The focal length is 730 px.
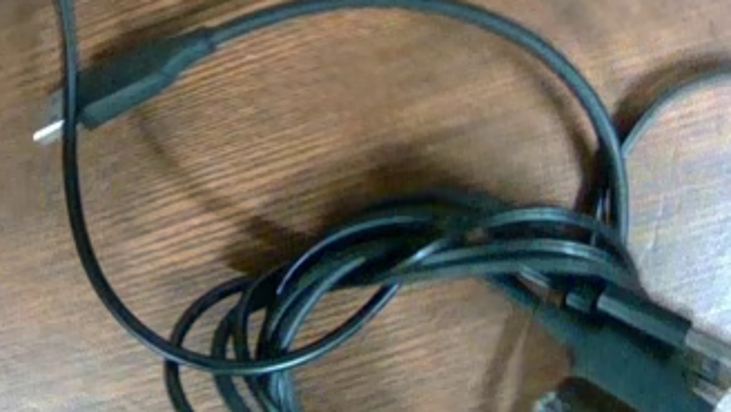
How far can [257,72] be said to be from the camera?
0.572 ft

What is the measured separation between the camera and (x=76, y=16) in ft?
0.560

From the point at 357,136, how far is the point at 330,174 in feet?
0.037

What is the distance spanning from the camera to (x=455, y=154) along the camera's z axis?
0.586 ft

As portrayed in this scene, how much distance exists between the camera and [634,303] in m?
0.155

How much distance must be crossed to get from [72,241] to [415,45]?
0.099 meters

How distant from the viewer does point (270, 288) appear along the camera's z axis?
6.97 inches

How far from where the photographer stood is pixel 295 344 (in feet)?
0.602

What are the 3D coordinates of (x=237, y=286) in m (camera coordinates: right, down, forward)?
(-0.032, 0.020, 0.180)

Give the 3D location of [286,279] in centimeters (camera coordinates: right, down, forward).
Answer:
(-2.0, 1.8, 17.5)

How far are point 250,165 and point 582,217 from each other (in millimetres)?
77

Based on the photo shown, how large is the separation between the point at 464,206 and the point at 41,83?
0.109 m

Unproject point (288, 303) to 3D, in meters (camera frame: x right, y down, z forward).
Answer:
(-0.019, 0.023, 0.174)

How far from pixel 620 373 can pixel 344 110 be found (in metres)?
0.081

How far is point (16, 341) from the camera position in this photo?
18.3cm

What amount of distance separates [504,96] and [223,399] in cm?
10.0

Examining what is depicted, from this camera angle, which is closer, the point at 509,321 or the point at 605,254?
the point at 605,254

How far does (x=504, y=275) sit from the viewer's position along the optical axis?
0.178 meters

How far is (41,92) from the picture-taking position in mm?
173
